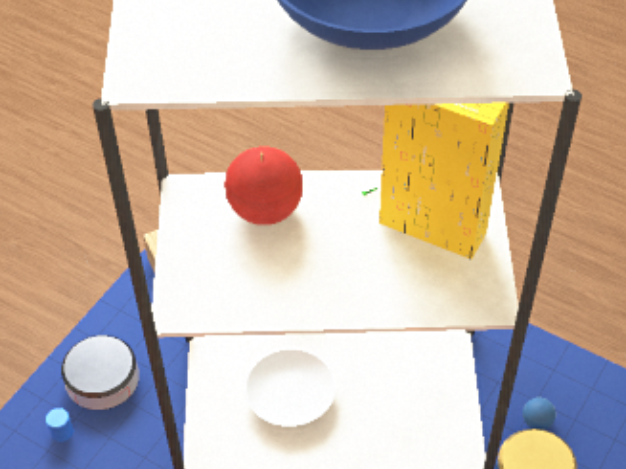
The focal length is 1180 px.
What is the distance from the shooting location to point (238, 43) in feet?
2.862

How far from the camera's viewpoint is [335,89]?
0.841 metres

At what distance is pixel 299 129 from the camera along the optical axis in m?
2.767

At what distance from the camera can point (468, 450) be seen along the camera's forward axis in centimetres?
129.8

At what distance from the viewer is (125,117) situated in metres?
2.796

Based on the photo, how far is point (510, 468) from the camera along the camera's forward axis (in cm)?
125.2

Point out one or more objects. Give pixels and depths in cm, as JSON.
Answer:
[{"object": "bowl", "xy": [290, 385], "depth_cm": 135.0}]

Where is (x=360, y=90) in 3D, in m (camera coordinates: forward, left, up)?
(0.839, -0.034, 0.102)

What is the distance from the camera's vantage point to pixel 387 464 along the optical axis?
4.230 feet

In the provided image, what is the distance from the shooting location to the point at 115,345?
1.358 metres

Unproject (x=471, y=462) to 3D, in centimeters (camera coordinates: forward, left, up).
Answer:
(128.9, -17.6, -25.1)
